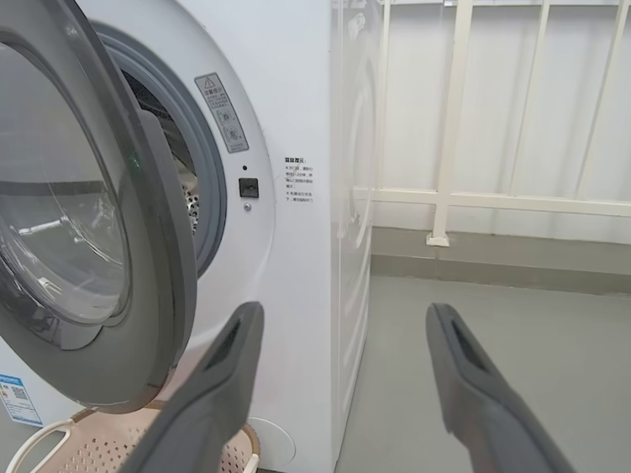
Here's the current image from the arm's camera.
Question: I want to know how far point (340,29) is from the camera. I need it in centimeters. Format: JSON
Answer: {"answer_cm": 43.3}

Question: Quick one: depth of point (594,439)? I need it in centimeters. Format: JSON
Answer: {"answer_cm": 70.0}

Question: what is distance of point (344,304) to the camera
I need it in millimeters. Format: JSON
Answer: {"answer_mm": 599}

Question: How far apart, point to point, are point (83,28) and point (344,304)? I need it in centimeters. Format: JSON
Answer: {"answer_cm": 43.5}

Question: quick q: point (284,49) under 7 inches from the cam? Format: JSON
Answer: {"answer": false}

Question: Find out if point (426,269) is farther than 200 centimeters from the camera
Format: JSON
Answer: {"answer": false}

